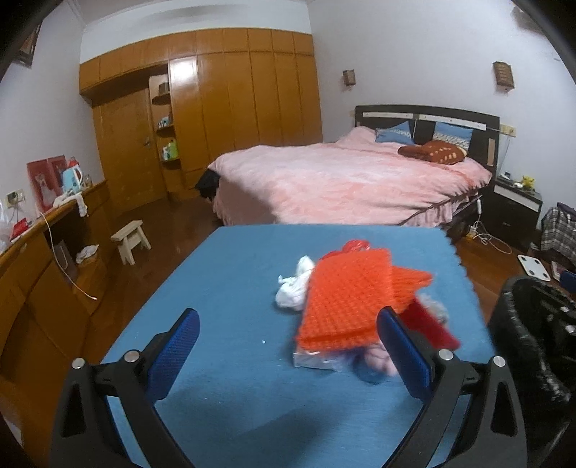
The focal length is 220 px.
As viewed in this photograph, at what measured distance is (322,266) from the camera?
279 mm

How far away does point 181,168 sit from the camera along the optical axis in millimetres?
2648

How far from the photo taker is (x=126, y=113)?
2199 mm

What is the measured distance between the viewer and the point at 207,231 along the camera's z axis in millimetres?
1845

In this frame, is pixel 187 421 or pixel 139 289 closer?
pixel 187 421

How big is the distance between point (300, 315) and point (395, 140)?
223.3 cm

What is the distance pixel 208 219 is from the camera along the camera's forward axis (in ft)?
6.819

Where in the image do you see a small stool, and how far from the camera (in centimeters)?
(131,239), 146.2 centimeters

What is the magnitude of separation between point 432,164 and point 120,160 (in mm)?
3833

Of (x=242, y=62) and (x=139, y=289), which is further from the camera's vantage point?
(x=242, y=62)

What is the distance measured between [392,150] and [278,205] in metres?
1.538

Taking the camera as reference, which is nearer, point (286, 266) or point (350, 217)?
point (286, 266)

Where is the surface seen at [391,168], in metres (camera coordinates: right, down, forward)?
(0.538, -0.402, 1.012)

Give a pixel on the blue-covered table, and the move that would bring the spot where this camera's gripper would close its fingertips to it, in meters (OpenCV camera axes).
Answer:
[223, 288], offset (-0.111, 0.040, 0.237)

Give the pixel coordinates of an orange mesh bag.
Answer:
(346, 299)

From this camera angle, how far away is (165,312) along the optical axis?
319mm

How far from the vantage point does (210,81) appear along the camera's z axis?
7.245 ft

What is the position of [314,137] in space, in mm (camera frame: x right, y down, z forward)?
(444, -1791, 3350)

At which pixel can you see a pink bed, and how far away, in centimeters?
(346, 180), 76.0 centimeters

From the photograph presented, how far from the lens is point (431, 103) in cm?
158.3

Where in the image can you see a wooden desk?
(40, 252)

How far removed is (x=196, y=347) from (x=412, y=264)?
387 mm

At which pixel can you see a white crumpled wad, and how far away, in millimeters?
(293,288), 287 millimeters
